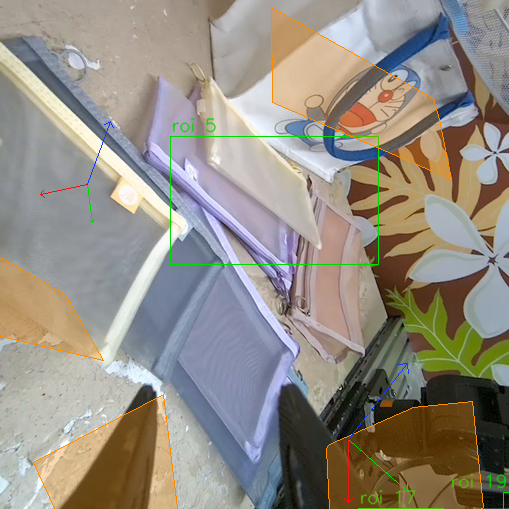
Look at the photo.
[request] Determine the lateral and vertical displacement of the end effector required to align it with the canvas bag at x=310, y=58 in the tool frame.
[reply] Just 0.100 m right and 0.073 m up.
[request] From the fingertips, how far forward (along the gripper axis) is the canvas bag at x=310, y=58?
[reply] I'd say 0.334 m.
